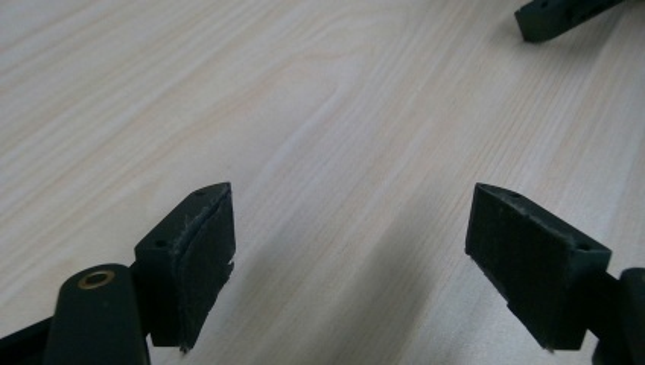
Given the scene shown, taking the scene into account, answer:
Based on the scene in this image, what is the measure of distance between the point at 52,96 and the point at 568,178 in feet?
0.755

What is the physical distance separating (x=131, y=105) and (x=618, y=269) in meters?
0.208

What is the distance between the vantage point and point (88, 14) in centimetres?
17.2

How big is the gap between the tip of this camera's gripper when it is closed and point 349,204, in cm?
1.8

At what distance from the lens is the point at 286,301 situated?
116 mm

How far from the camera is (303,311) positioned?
115 mm

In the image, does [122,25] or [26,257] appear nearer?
[26,257]

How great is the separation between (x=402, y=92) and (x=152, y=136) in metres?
0.114

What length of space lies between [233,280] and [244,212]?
0.026 m

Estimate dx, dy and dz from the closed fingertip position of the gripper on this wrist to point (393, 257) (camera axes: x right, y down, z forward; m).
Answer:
(0.017, 0.021, 0.010)

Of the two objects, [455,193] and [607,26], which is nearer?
[455,193]

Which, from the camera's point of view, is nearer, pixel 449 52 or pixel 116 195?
pixel 116 195

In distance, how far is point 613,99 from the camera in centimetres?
15.8

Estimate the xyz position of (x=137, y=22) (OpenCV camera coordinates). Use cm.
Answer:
(-9.6, -8.4, 17.1)

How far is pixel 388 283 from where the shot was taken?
11.9 cm

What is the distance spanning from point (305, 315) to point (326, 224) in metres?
0.034

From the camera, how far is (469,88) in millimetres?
158

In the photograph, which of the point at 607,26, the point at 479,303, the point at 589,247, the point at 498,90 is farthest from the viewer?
the point at 607,26

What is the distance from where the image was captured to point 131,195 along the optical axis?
130mm

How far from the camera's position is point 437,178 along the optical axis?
13.7 cm

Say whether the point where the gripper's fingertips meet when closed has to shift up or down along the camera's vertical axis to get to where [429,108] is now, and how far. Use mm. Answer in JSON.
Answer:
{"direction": "up", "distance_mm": 42}

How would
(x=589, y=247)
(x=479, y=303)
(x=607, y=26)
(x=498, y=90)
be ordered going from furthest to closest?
1. (x=607, y=26)
2. (x=498, y=90)
3. (x=479, y=303)
4. (x=589, y=247)

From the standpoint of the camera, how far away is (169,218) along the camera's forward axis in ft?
0.250

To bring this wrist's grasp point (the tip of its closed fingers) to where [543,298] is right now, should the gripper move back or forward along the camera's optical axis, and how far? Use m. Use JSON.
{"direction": "back", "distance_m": 0.043}

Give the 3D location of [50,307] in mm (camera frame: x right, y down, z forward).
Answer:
(-93, 43, 112)

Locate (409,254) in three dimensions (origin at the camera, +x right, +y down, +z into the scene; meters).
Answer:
(0.033, 0.027, 0.124)

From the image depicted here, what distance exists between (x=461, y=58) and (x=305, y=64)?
79 mm
